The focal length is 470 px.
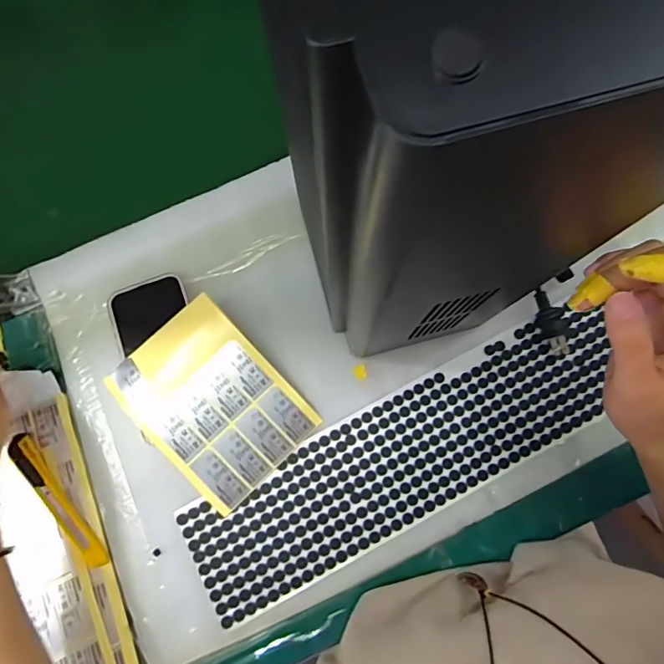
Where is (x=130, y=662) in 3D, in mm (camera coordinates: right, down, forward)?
(-170, 279, 398)

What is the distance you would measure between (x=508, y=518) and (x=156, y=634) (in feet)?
1.044

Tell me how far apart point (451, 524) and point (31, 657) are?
0.322 m

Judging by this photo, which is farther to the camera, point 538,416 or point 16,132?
point 16,132

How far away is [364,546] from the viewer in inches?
16.03

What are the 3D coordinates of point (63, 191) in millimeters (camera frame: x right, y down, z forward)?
(-331, -173, 582)

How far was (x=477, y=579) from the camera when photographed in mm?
346

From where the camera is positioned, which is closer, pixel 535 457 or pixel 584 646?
pixel 584 646

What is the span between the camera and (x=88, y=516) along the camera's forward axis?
42.4 centimetres

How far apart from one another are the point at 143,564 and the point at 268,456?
0.143 metres

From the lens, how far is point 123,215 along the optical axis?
606 mm

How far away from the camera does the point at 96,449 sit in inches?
17.16

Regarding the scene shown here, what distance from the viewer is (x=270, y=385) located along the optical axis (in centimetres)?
42.0

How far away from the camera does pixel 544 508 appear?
1.373 ft

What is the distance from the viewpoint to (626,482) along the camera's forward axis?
0.405 meters

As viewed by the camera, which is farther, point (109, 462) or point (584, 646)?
point (109, 462)

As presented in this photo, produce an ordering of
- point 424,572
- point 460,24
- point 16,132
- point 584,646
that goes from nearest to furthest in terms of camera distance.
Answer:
point 584,646 < point 460,24 < point 424,572 < point 16,132

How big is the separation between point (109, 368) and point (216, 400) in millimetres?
110

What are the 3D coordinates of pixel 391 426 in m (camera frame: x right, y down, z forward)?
(0.054, 0.085, 0.427)

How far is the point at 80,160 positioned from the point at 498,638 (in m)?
0.650

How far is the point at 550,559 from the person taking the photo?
330 mm

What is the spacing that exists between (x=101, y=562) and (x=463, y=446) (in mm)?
335

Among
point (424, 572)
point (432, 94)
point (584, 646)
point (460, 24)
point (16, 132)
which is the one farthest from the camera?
point (16, 132)
